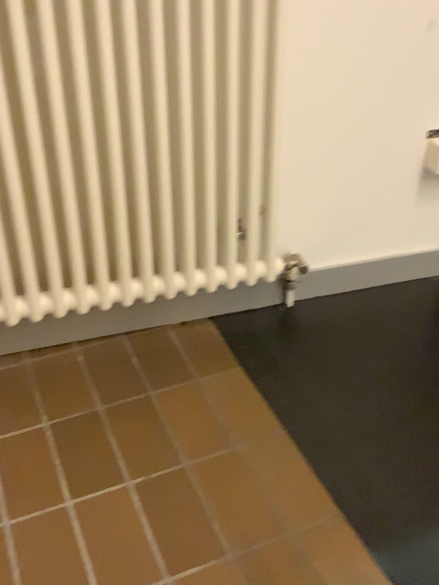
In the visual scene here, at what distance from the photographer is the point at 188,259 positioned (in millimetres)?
1521

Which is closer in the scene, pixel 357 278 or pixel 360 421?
pixel 360 421

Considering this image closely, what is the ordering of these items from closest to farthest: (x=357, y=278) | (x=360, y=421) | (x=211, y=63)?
(x=211, y=63) < (x=360, y=421) < (x=357, y=278)

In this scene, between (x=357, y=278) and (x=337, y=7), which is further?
(x=357, y=278)

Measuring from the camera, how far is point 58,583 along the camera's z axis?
1.11m

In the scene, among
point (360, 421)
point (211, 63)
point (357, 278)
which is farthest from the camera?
point (357, 278)

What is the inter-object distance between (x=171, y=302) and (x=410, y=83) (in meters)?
0.72

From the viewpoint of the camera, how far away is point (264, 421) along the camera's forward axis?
1.40m

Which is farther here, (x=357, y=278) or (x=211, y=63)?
(x=357, y=278)

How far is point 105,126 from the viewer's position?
1.31m

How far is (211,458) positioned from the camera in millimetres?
1321

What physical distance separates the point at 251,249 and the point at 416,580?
724 mm

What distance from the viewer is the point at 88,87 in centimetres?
126

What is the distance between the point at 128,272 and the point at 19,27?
0.54 meters

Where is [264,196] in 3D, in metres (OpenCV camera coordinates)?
(0.10, -0.21, 1.50)

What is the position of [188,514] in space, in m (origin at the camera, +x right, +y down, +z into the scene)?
(-0.05, 0.37, 1.21)

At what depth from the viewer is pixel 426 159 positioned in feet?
5.36

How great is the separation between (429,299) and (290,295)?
359 millimetres

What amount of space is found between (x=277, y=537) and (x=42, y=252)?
70 centimetres

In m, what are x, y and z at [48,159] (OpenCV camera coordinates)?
(-0.32, -0.25, 1.33)

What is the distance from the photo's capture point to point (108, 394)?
1.47m

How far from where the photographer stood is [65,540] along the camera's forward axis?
117 cm

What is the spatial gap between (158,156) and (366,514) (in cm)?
77
